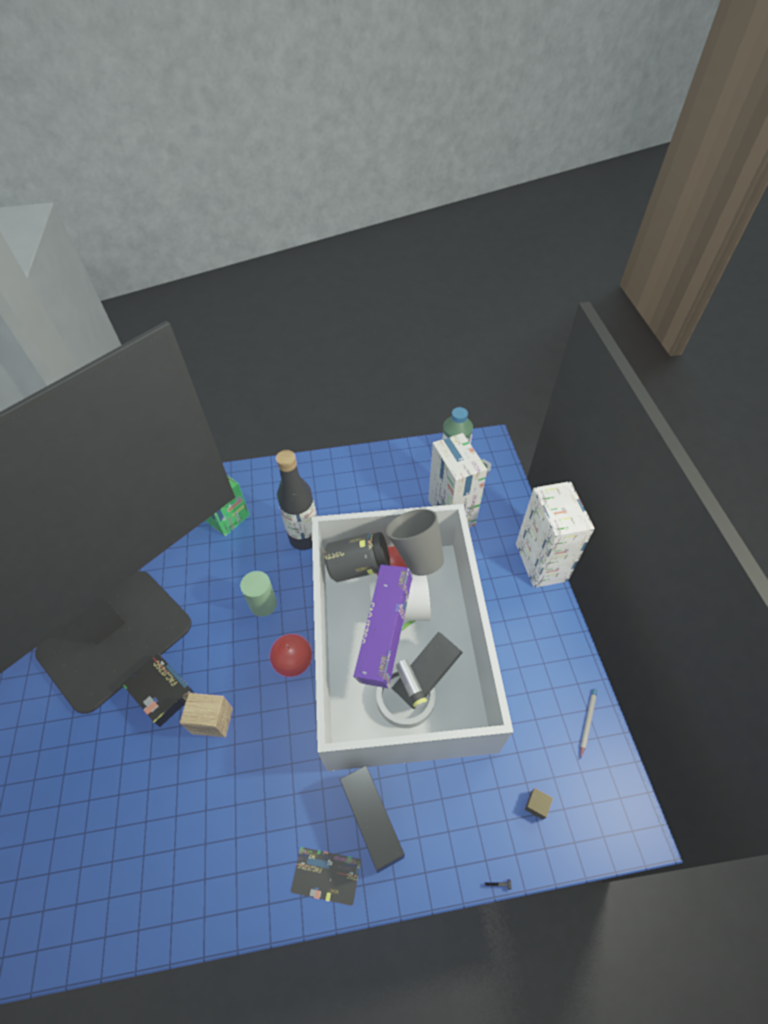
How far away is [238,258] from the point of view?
114.14 inches

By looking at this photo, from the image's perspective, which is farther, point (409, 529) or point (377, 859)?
point (409, 529)

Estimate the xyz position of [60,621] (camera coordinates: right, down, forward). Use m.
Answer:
(-0.483, 0.164, 0.847)

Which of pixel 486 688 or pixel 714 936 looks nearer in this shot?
pixel 486 688

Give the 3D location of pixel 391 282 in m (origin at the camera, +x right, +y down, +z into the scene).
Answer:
(0.037, -1.127, 2.786)

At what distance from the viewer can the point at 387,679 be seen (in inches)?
32.69

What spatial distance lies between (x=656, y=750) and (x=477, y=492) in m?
0.548

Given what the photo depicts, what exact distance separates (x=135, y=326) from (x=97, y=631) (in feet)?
6.861

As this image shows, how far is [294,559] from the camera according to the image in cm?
105.9

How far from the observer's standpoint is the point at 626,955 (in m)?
1.260

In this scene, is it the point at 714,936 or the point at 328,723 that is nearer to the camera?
the point at 328,723

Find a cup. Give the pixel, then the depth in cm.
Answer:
(421, 546), 88.3 cm

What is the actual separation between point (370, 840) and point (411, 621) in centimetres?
34.0

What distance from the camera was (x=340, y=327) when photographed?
8.482ft

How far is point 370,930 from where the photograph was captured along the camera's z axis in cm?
129.3

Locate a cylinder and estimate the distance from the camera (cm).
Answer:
(259, 593), 93.2 cm

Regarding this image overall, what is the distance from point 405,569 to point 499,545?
0.257 metres

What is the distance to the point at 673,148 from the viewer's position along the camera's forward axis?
2.220 m

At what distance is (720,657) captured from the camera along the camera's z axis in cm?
78.0
